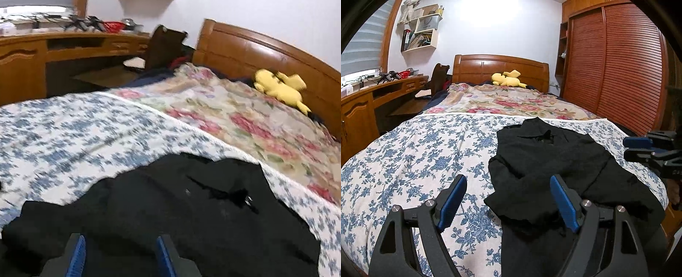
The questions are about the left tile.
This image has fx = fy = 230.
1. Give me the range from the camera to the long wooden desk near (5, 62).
0.972 metres
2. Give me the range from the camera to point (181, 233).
0.271 metres
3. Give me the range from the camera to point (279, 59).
1.864 metres
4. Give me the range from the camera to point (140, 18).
2.426 metres
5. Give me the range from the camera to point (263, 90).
1.584 metres
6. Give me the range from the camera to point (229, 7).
2.009 metres
